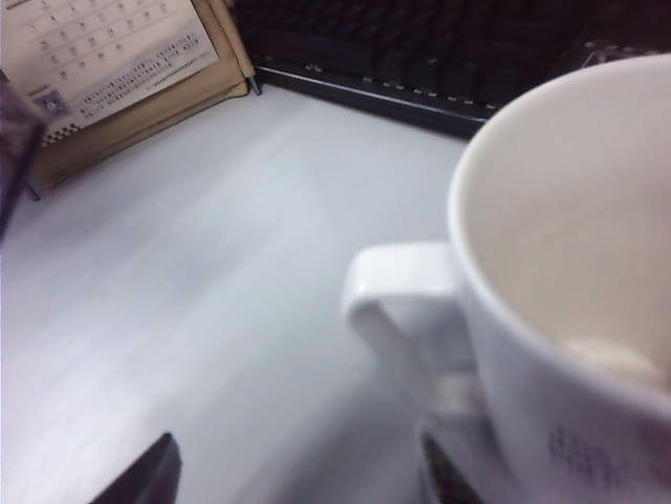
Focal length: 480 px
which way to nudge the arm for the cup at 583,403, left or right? Right
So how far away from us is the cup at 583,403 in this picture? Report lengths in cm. 7.5 cm
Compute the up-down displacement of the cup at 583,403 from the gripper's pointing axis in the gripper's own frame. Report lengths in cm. Up by 2.2 cm
